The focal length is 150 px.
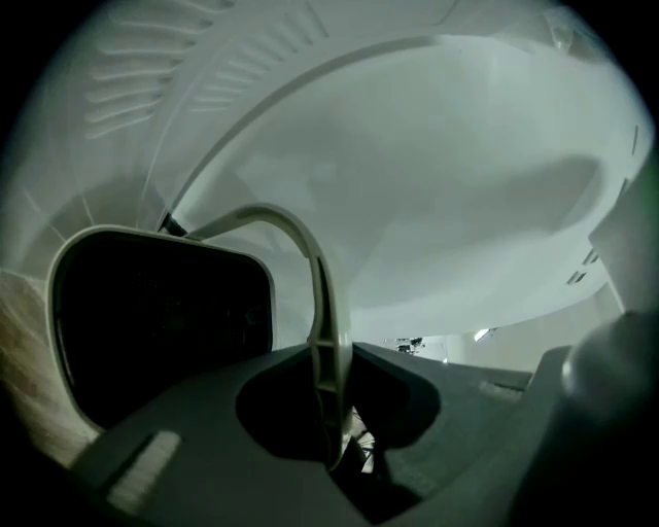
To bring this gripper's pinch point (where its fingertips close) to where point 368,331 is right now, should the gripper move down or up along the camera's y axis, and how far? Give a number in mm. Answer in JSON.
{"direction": "down", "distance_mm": 259}

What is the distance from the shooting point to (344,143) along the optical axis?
17.5cm

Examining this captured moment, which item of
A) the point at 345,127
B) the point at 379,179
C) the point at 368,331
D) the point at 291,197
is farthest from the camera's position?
the point at 368,331

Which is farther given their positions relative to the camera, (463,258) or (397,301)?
(397,301)

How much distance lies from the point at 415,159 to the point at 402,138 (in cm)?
3.4

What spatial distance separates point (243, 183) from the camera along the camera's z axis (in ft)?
0.767

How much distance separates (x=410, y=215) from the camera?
24.0 centimetres

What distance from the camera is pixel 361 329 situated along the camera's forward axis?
0.663 m

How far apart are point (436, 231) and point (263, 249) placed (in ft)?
1.239

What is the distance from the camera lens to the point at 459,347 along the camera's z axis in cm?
303.4

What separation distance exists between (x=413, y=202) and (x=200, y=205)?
0.428 metres

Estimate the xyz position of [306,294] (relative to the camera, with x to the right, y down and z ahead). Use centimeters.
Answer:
(-8.5, 9.9, 49.2)

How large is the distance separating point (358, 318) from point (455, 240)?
43.2cm

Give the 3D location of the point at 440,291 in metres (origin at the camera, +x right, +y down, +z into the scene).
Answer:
(0.297, 0.076, 0.377)

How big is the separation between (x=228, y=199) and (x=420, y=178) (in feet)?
1.116

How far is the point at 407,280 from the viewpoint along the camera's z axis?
1.204ft

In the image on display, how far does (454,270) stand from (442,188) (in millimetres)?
212

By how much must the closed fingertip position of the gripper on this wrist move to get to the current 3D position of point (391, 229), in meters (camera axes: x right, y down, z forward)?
(0.099, -0.117, 0.157)

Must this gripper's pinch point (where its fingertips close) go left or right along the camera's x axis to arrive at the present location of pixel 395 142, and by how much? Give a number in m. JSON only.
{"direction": "right", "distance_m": 0.073}

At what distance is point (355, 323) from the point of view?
2.030ft

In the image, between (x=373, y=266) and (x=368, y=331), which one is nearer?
(x=373, y=266)

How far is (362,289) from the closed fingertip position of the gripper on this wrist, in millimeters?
328

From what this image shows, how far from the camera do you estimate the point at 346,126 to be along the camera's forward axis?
0.157 metres

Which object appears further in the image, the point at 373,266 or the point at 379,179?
the point at 373,266

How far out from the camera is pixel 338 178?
214 millimetres

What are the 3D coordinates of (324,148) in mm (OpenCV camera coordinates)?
(-11, -158, 183)

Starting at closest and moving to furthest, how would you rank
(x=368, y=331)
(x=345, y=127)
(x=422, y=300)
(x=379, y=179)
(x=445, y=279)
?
(x=345, y=127)
(x=379, y=179)
(x=445, y=279)
(x=422, y=300)
(x=368, y=331)
